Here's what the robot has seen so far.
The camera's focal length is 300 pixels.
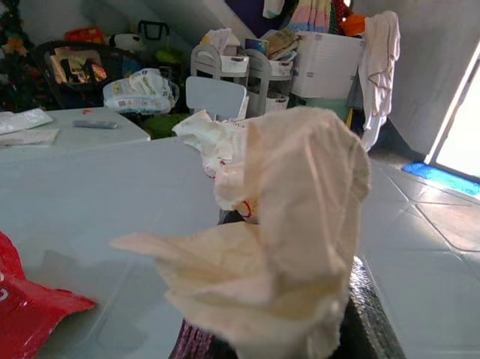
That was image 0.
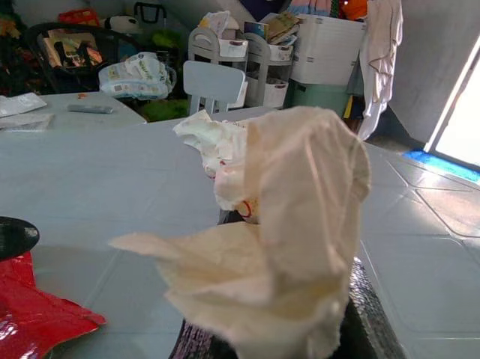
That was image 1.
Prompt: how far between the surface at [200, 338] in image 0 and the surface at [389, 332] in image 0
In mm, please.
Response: 41

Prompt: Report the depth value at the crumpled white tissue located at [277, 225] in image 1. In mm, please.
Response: 67

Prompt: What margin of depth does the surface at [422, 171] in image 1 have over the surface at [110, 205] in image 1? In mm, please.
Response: 200

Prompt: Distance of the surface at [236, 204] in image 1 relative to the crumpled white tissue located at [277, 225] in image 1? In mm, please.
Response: 16

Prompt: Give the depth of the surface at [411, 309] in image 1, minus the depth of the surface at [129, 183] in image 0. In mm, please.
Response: -150

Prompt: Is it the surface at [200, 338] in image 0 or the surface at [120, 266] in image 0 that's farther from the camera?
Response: surface at [120, 266] in image 0

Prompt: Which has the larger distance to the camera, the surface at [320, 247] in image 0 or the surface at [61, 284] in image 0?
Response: surface at [61, 284] in image 0

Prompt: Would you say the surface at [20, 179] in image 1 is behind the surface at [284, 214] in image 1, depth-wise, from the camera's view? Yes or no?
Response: Yes.

